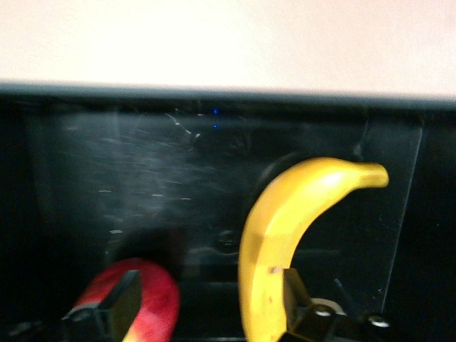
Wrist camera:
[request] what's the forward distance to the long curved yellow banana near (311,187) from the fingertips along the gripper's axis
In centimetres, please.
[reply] 3.4 centimetres
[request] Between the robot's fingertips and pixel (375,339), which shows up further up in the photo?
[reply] the robot's fingertips
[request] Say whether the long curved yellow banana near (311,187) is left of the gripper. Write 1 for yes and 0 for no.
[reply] 0
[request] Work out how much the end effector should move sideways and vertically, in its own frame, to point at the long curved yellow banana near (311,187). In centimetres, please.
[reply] 6.7 centimetres right, 5.0 centimetres up
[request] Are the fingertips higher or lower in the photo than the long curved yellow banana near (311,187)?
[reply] lower
